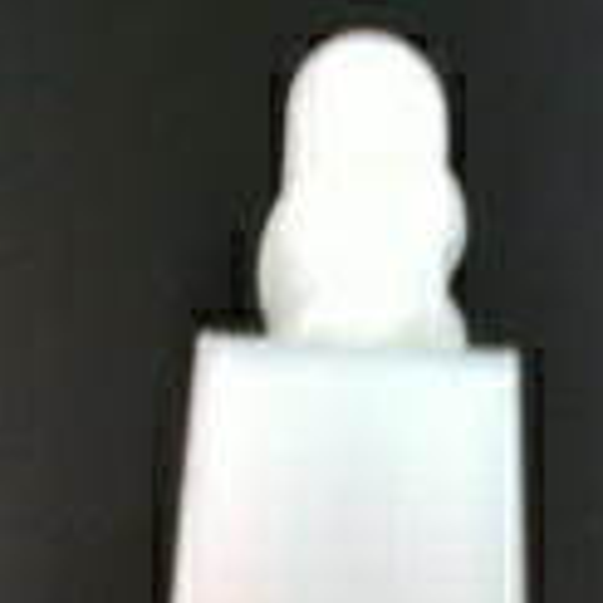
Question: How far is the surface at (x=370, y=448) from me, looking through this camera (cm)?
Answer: Around 7.1 cm.

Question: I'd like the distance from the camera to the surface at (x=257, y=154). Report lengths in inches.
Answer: Around 4.7 in.

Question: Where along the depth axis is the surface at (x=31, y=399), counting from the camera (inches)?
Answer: Around 4.3 in.

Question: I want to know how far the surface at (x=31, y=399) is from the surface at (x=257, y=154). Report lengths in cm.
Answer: Around 3.7 cm.

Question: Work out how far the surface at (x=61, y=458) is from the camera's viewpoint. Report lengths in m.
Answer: Around 0.107 m.

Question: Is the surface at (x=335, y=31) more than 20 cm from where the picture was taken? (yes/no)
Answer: No.

